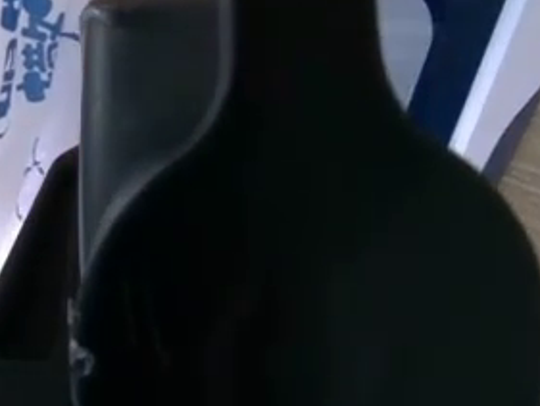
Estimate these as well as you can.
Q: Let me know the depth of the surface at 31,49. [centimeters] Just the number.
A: 21.2
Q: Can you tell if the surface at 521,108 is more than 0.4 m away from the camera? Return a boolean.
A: false
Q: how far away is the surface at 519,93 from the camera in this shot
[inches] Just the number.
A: 6.2
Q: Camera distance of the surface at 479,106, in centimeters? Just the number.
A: 13.3
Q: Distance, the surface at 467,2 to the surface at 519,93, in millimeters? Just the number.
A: 36
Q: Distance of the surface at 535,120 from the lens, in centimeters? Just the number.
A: 18.9
